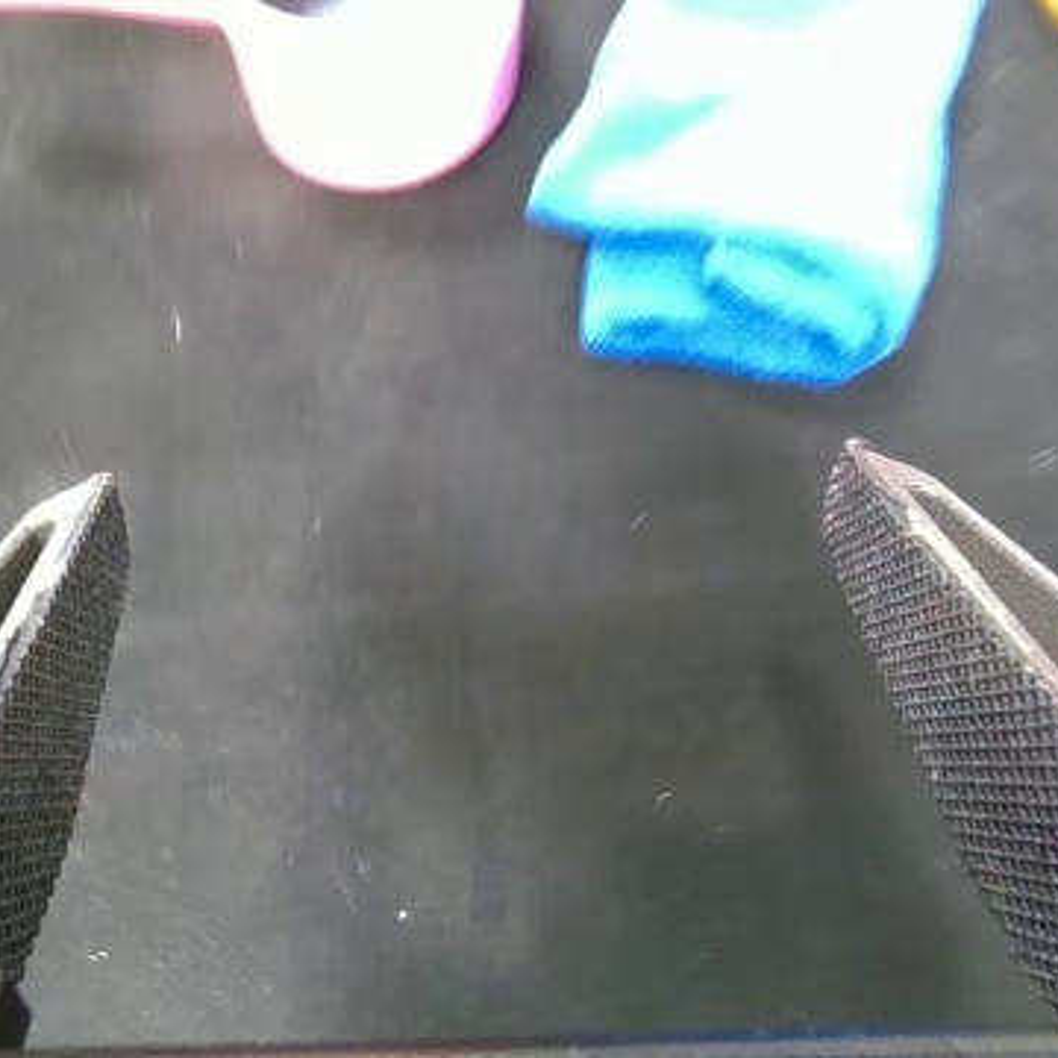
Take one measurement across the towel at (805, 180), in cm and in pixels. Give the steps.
Real size: about 10.1 cm
Opposite edges: (553, 143), (946, 201)
Apparent size = sqrt((946 - 553)^2 + (201 - 143)^2) = 397 px
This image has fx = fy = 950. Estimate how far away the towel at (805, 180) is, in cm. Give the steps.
Depth = focal length * real size / apparent size = 950 * 10.1 / 397 = 24.2 cm
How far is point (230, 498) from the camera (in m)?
0.246
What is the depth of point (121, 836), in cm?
21.7
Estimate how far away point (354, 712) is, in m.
0.224
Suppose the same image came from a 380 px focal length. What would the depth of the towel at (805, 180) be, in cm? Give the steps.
Depth = focal length * real size / apparent size = 380 * 10.1 / 397 = 9.7 cm
